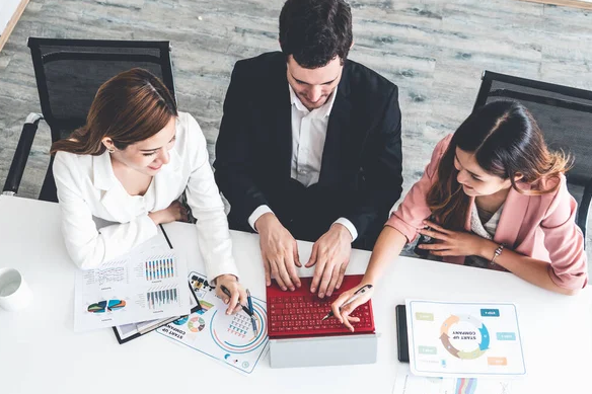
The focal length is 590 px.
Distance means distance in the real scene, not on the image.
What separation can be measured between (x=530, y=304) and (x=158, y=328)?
101 centimetres

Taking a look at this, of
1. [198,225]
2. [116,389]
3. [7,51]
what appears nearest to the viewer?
[116,389]

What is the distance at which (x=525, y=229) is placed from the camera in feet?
5.68

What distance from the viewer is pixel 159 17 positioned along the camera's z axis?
135 inches

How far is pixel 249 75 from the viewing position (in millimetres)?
1845

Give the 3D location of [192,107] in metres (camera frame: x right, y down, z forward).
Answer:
(-0.54, -0.46, 3.07)

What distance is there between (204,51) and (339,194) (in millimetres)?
1594

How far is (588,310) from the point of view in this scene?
1615 millimetres

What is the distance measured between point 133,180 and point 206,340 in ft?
1.80

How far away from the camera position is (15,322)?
5.11 feet

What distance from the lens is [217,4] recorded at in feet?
11.5

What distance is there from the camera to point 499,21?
3446 mm

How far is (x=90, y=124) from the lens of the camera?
152cm

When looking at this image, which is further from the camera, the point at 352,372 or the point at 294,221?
the point at 294,221

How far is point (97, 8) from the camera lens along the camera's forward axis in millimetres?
3477

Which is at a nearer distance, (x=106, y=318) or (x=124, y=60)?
(x=106, y=318)

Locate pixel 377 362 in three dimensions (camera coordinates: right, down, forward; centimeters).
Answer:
(21, 43, 153)

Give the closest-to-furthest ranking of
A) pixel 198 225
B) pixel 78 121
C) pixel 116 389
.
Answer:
pixel 116 389, pixel 198 225, pixel 78 121

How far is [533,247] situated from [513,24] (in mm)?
2114

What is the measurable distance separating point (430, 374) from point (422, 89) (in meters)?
1.96

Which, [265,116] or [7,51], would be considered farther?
[7,51]

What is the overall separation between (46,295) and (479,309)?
1174 millimetres

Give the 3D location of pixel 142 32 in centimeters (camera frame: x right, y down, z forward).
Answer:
(-87, -93, 337)
